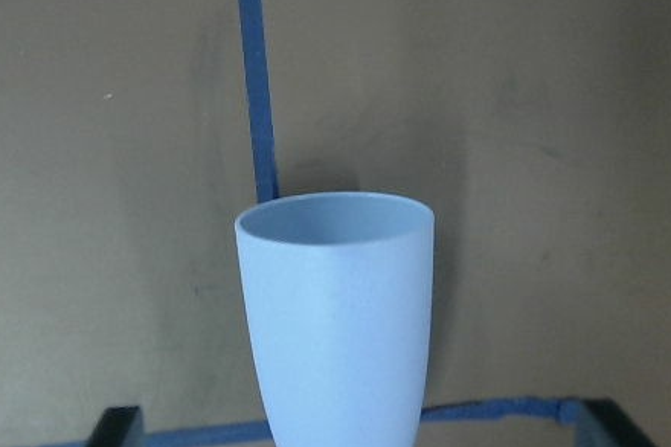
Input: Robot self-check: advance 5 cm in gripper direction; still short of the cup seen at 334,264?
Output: Yes
